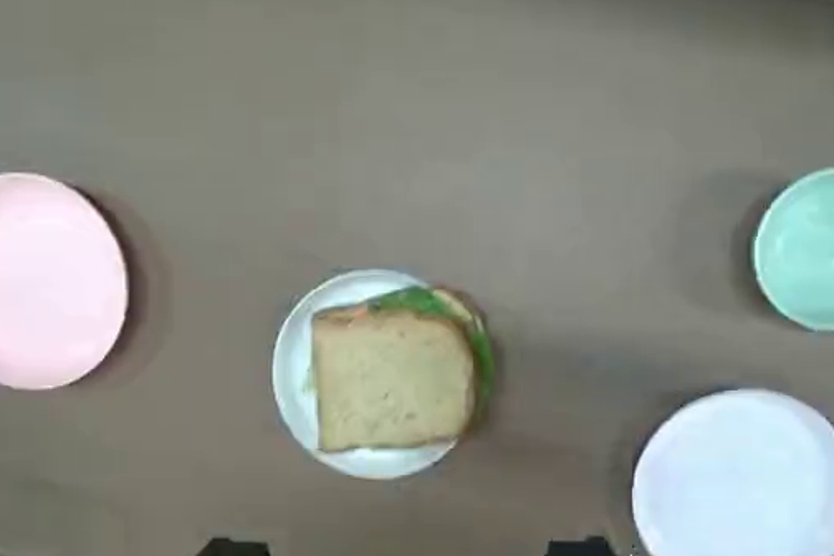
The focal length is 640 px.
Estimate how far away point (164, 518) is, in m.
0.630
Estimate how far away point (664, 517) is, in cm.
56.2
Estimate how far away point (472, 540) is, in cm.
59.5
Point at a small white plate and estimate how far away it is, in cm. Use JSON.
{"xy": [747, 482], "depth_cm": 55.4}
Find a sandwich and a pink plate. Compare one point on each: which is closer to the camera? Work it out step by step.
Sandwich: at (404, 358), depth ≈ 50.1 cm
Pink plate: at (25, 272), depth ≈ 60.7 cm
Depths: 50.1 < 60.7
Closer to the camera: sandwich
